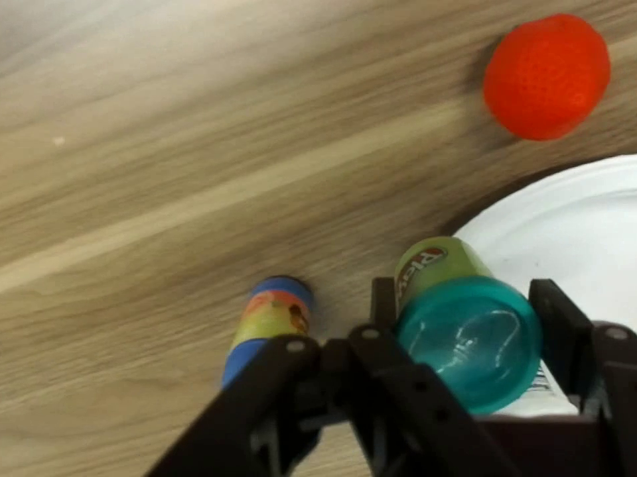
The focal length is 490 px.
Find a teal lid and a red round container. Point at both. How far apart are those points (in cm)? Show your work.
Teal lid: pixel (470, 341), depth ≈ 15.4 cm
Red round container: pixel (547, 76), depth ≈ 16.6 cm
Difference across the image ≈ 9.3 cm
Depth difference = 16.6 − 15.4 = 1.2 cm
Distance = √(difference across the image² + depth difference²) = √(9.3² + 1.2²) = 9.4 cm
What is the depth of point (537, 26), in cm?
17.5
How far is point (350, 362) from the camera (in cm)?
12.0
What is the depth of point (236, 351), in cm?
20.4
